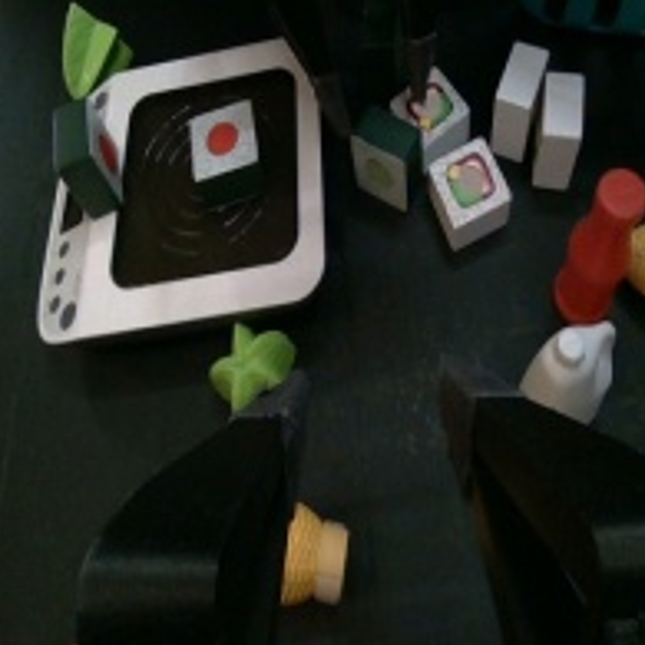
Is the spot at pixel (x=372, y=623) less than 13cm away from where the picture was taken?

no

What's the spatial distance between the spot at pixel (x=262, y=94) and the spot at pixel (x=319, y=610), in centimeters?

It comes to 24.3cm.

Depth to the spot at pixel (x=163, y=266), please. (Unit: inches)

It's 12.4in away.

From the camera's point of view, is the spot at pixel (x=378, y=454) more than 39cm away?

no

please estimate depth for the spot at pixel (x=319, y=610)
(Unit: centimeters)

That's 24.9cm.

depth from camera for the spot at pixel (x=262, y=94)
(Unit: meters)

Close to 0.349m.

